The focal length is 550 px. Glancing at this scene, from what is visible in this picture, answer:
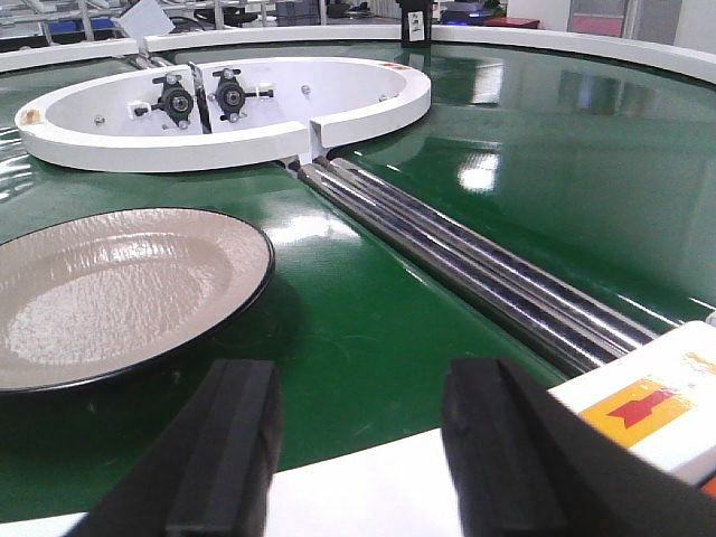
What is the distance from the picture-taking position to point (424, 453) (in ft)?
0.870

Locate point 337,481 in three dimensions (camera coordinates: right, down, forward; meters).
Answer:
(-0.009, 0.106, 0.259)

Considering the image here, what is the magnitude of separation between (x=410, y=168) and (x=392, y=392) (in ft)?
1.279

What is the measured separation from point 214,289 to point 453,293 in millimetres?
181

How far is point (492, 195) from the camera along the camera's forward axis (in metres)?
0.583

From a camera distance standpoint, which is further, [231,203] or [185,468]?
[231,203]

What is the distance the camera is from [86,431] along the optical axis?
0.308 m

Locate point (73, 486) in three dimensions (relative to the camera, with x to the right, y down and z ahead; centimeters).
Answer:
(-14.0, 11.5, 27.7)

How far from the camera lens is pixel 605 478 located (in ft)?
0.239

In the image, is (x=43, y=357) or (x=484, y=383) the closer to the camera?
(x=484, y=383)

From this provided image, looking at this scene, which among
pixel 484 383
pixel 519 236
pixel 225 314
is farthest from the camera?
pixel 519 236

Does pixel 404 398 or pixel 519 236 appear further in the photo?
pixel 519 236

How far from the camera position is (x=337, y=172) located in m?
0.664

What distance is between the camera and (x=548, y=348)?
1.214ft

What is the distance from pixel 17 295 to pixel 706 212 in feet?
1.922

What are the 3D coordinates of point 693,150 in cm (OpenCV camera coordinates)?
(40.8, -12.5, 67.6)

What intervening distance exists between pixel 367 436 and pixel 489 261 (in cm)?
21.6

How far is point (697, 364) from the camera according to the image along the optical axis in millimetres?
273

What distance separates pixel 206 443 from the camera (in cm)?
8.8

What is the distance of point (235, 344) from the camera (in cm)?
36.9

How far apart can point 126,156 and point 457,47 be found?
1014 mm

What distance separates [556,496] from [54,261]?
0.419 meters

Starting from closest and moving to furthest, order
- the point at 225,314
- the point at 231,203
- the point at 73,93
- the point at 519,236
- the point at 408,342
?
the point at 225,314
the point at 408,342
the point at 519,236
the point at 231,203
the point at 73,93
